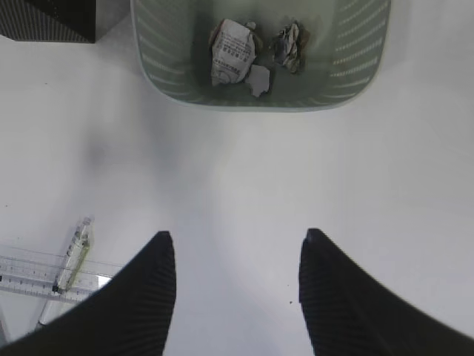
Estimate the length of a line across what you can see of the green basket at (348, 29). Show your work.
Actual span ≈ 14.6 cm
Edges: (139, 55), (381, 55)
Span in the image = 381 − 139 = 242 px
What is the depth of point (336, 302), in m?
0.084
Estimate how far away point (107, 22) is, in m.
0.311
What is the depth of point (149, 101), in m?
0.312
